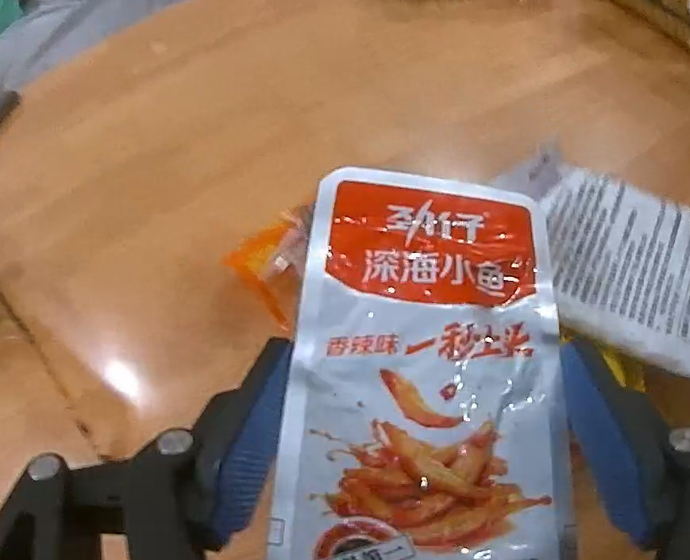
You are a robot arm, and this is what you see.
### Between the silver fish snack pouch near <425, 396> and the spot at <637, 210>, what's closest to the camera? Reply in plain English.
Between the silver fish snack pouch near <425, 396> and the spot at <637, 210>, the one that comes first in depth is the silver fish snack pouch near <425, 396>.

### Which of these is closer to the viewer: the spot at <600, 105> or the table near <274, 94>? Reply in plain English.
Of the two, the spot at <600, 105> and the table near <274, 94>, the one nearest the camera is the spot at <600, 105>.

### In terms of distance to the camera, which is greater: the spot at <327, 233> or the spot at <223, 135>? Reply in plain English.
Out of the spot at <327, 233> and the spot at <223, 135>, the one further from the camera is the spot at <223, 135>.

### Let me check the distance from the silver fish snack pouch near <425, 396> to the table near <274, 94>. I need it in inches. Reply in plain English.
A string stretched from the silver fish snack pouch near <425, 396> to the table near <274, 94> would measure 10.3 in.

### how about the spot at <321, 122>, is it farther than 22 in from the camera
Reply YES or NO.
NO

